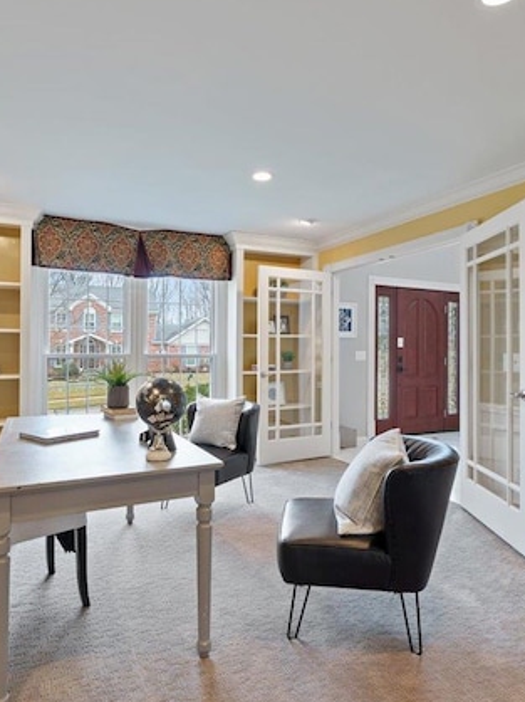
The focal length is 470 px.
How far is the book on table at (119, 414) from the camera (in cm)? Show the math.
Edges: (103, 414), (137, 413)
Real span ≈ 20.7 cm
Span in pixels = √((137 − 103)² + (414 − 413)²) = 34 px
Distance from the camera = focal length × real span ÷ span in pixels = 470 × 20.7 ÷ 34 = 286.1 cm
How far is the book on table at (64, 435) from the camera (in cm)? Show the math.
Edges: (21, 439), (99, 431)
Real span ≈ 38.4 cm
Span in pixels = √((99 − 21)² + (439 − 431)²) = 78 px
Distance from the camera = focal length × real span ÷ span in pixels = 470 × 38.4 ÷ 78 = 231.4 cm
